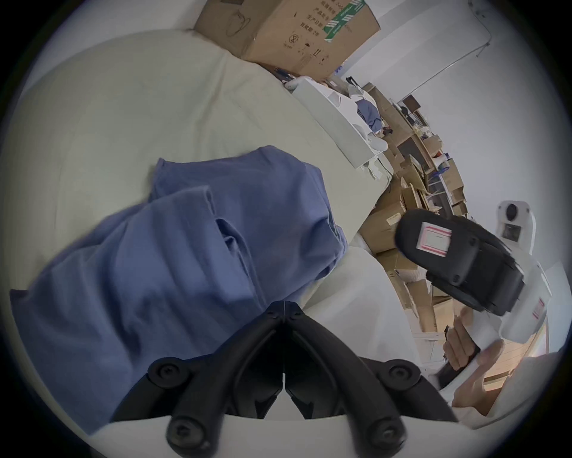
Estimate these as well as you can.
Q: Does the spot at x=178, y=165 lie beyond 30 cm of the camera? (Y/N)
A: N
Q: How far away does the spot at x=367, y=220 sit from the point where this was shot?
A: 101.7 cm from the camera.
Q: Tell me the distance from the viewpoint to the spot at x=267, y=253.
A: Roughly 15.1 cm from the viewpoint.
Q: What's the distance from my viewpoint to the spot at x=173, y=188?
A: I'd estimate 12.5 cm.
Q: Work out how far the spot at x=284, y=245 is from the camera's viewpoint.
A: Somewhere near 15.9 cm.
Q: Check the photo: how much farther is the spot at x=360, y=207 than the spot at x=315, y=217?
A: 14.4 cm behind.
